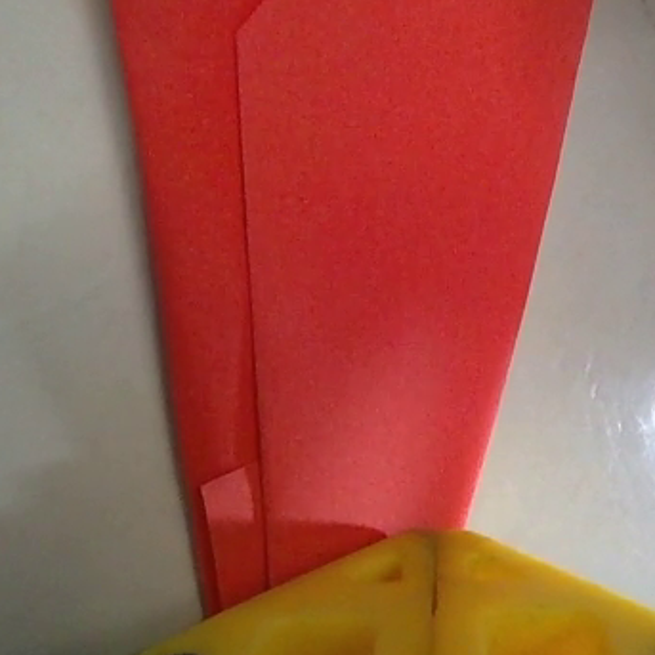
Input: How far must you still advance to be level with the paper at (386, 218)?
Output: 0.9 centimetres
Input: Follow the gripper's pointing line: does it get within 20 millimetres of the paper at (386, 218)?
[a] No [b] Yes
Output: [a]
